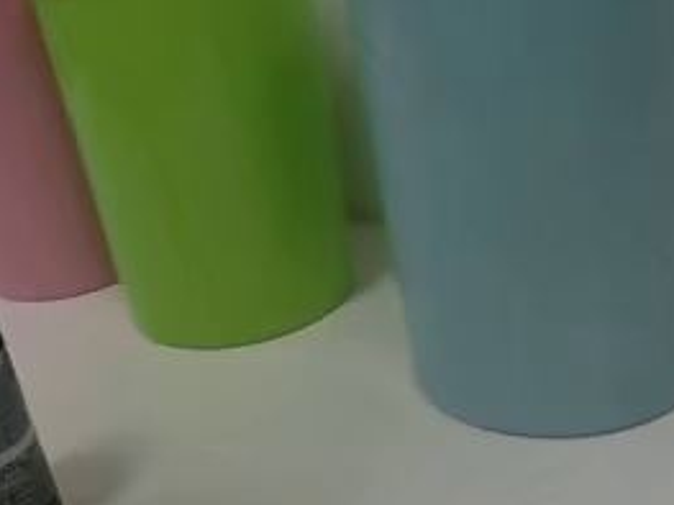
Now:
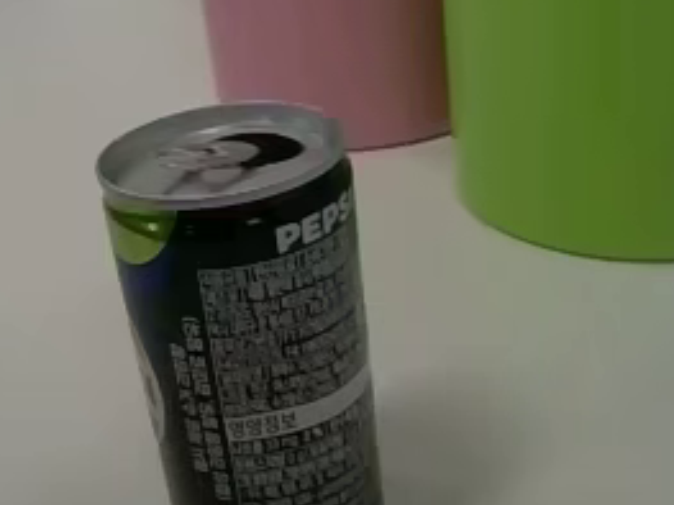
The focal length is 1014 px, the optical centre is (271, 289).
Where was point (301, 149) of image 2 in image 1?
out of view
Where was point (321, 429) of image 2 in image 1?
[8, 466]
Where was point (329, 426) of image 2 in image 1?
[12, 464]
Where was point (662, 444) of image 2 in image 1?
[211, 450]
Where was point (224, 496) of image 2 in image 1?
out of view
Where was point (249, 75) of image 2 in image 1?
out of view
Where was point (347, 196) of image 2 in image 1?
[0, 354]
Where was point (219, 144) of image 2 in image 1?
out of view
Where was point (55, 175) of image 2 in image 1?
out of view
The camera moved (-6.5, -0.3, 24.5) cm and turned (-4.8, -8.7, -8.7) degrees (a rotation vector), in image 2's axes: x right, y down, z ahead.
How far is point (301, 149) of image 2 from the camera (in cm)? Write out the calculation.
Same point in image 1: out of view, so can't triangulate
Estimated depth ≈ 20.3 cm
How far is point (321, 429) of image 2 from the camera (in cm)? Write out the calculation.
Same point in image 1: (8, 466)
Lens distortion: small
Without the rotation = (8, 466) rotated by (4.8, 8.7, 8.7) degrees = (152, 347)
Parallax in x = 152 - 321 = -169 px
Pixels from centre = 152 - 271 = -119 px
Depth = (focal length * move right - pixels from centre * move ahead) / parallax = (1014 * (-6.5) - (-119) * 24.5) / (-169) = (-6591 - (-2915.5)) / (-169) = -3675.5 / (-169) = 21.7 cm
